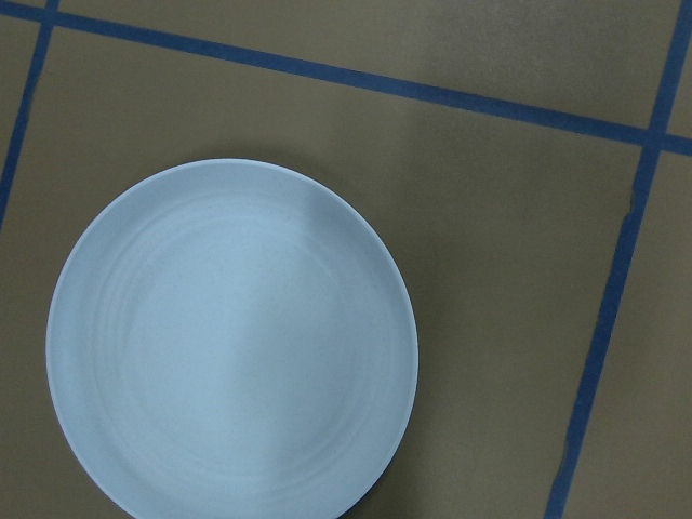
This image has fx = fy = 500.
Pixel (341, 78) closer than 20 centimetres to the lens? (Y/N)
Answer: N
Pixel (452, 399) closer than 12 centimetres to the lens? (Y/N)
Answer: N
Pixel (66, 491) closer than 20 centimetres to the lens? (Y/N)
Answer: N
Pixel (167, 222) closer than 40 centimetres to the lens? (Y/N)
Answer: Y
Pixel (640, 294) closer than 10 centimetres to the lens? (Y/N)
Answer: N
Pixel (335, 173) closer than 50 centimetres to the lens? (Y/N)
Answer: Y
